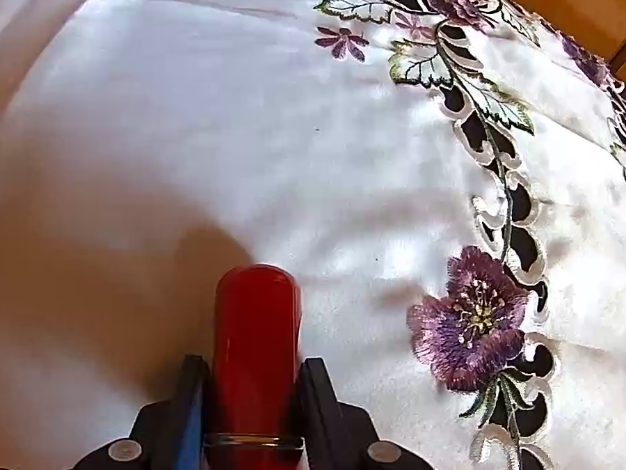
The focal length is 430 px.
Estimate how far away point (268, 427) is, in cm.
10.3
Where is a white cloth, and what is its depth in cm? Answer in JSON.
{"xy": [81, 133], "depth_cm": 15.0}
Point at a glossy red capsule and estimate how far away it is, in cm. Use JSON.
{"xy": [252, 447], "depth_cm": 10.1}
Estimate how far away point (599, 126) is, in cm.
22.6
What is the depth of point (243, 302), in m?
0.118
